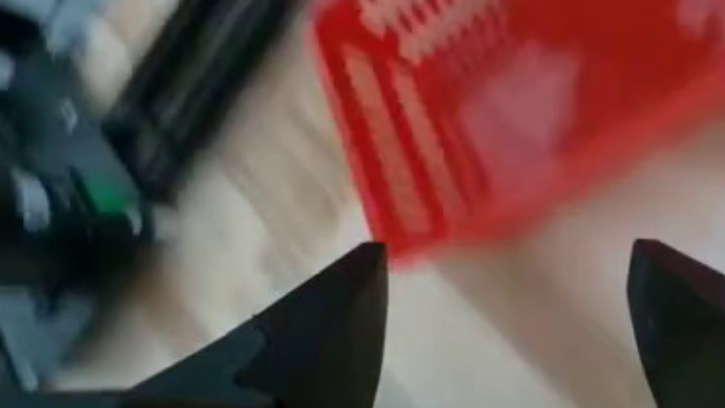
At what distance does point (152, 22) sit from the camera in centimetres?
41.8

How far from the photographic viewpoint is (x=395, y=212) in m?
0.22

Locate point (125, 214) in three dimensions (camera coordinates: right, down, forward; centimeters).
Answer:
(-12.7, 0.5, 36.4)

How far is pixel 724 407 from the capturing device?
7.2cm

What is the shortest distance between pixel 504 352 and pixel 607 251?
0.05m

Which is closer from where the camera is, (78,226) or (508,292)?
(508,292)

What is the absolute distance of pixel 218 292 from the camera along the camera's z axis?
323 mm

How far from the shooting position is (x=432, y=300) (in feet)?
0.82

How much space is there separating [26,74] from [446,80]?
332 millimetres

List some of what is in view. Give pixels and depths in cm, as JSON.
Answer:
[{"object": "red basket", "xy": [580, 22], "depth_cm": 23.6}]

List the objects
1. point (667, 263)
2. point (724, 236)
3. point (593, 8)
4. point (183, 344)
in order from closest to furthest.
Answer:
point (667, 263) < point (724, 236) < point (593, 8) < point (183, 344)

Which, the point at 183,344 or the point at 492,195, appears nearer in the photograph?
the point at 492,195

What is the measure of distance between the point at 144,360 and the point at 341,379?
29.2 cm

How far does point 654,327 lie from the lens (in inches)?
3.55

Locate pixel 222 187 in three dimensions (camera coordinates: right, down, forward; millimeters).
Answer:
(-71, -9, 341)

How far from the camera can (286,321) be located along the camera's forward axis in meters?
0.08

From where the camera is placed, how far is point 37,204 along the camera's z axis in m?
0.35

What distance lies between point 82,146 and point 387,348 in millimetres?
242
